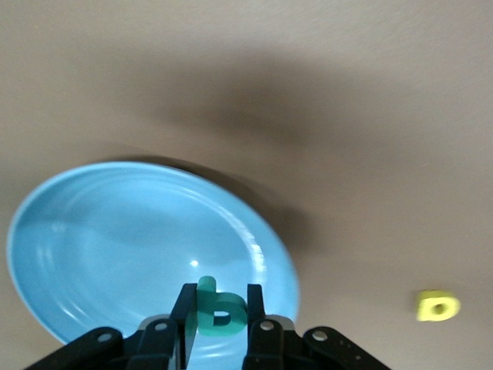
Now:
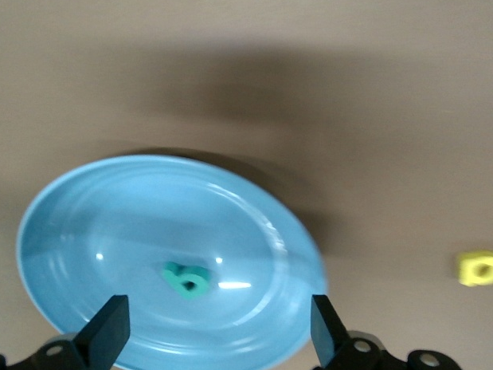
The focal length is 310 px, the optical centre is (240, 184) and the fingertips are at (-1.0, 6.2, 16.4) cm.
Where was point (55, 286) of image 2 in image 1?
[39, 272]
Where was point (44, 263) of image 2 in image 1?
[32, 250]
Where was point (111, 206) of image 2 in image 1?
[103, 206]
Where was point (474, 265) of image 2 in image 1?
[431, 302]
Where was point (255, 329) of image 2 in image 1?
[226, 336]
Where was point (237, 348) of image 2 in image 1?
[206, 354]
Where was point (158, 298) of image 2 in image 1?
[133, 294]
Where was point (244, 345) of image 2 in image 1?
[213, 351]
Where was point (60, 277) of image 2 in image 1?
[46, 264]
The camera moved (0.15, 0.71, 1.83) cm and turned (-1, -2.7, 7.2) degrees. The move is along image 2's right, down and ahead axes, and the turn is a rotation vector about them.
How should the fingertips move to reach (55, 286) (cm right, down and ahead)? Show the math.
Match in image 1: (39, 272)
Lens distortion: small
Corrected for the turn = (39, 272) rotated by (1, 2.7, -7.2) degrees = (72, 287)
Shift in x = 72 − 55 = 17 px
Pixels from centre = 72 − 240 = -168 px
Depth = (focal length × move right − pixels from centre × move ahead) / shift = (310 × 0.15 − (-168) × 1.83) / 17 = (46.5 − (-307.44)) / 17 = 353.94 / 17 = 20.8 cm
Right of the camera ≈ -12.6 cm
Down from the camera ≈ 6.9 cm
From the fingertips = (right, down, depth) − fingertips = (-12.6, 6.9, 20.8) − (-1.0, 6.2, 16.4) = (-11.6, 0.7, 4.4) cm
Is that point where the fingertips would close? no
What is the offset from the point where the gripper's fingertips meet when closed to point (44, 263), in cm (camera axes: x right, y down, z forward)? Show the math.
Match in image 1: (32, 250)
Lens distortion: small
Corrected for the turn = (32, 250) rotated by (1, 2.7, -7.2) degrees = (62, 266)
Shift in x = 62 − 44 = 18 px
Pixels from centre = 62 − 240 = -178 px
Depth = (focal length × move right − pixels from centre × move ahead) / shift = (310 × 0.15 − (-178) × 1.83) / 18 = (46.5 − (-325.74)) / 18 = 372.24 / 18 = 20.7 cm
Right of the camera ≈ -13.3 cm
Down from the camera ≈ 5.3 cm
From the fingertips = (right, down, depth) − fingertips = (-13.3, 5.3, 20.7) − (-1.0, 6.2, 16.4) = (-12.3, -0.9, 4.3) cm
Is that point where the fingertips would close? no
